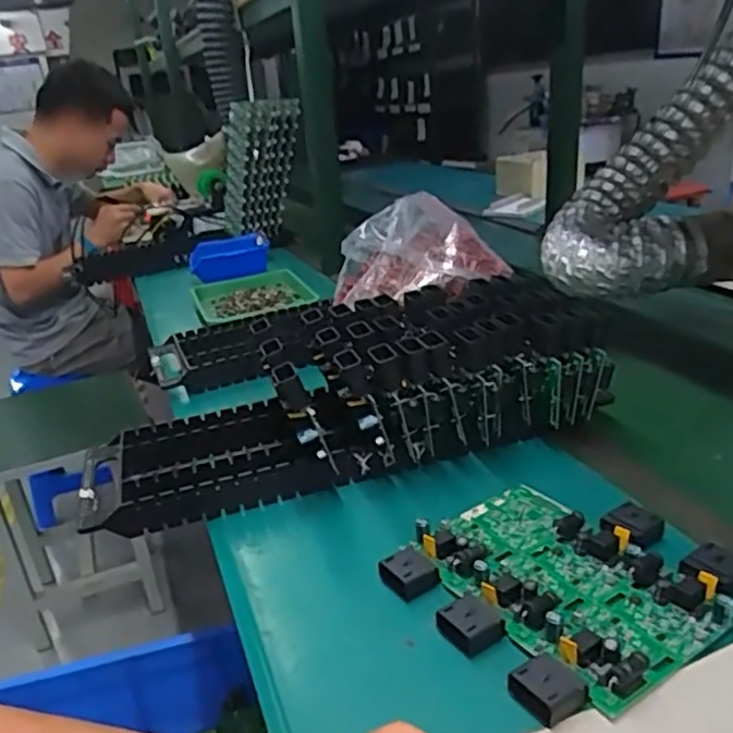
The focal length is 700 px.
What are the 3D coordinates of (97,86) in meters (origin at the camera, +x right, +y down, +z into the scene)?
(-0.637, -0.655, 1.686)

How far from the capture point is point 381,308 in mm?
653

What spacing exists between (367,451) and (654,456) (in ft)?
0.812

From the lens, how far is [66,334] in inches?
68.63

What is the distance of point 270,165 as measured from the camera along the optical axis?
139.9cm

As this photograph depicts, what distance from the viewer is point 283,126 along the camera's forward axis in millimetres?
1376

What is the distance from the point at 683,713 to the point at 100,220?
64.78 inches

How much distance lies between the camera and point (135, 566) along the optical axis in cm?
151.2

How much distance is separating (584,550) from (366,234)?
1.961ft

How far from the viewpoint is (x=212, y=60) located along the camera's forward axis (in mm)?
1612

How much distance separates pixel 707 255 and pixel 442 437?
363mm

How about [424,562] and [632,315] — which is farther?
[632,315]

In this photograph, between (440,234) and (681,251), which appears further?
(440,234)

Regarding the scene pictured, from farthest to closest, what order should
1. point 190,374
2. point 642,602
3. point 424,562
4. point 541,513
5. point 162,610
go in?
1. point 162,610
2. point 190,374
3. point 541,513
4. point 424,562
5. point 642,602

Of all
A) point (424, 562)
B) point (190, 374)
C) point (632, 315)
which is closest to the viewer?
point (424, 562)

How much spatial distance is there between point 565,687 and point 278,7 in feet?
4.681

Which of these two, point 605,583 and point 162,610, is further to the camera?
point 162,610

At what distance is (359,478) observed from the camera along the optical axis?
58.5 centimetres

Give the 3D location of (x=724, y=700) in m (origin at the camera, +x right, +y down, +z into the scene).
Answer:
(0.184, 0.172, 0.351)

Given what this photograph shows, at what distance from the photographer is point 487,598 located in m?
0.424

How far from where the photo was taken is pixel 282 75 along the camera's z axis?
155.5 centimetres

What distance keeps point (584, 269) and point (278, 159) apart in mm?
819

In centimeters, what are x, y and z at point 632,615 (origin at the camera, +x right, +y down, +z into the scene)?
(15.7, 14.9, 40.7)
